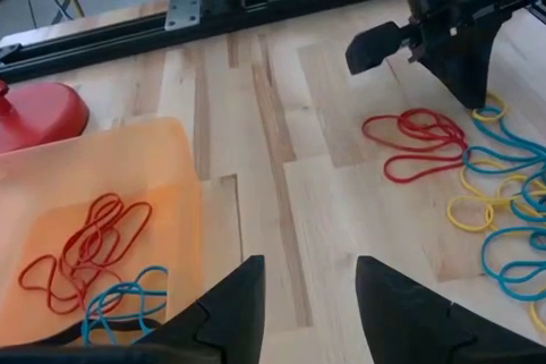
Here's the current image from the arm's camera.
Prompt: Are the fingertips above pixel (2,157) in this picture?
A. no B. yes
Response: A. no

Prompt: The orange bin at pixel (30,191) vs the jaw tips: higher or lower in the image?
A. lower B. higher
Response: B. higher

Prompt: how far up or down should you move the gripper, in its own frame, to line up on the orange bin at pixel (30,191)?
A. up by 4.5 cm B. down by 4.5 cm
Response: B. down by 4.5 cm

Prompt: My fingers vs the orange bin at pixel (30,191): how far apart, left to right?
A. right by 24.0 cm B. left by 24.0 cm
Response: B. left by 24.0 cm

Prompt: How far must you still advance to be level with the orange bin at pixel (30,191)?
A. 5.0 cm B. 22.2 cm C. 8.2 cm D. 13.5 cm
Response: B. 22.2 cm

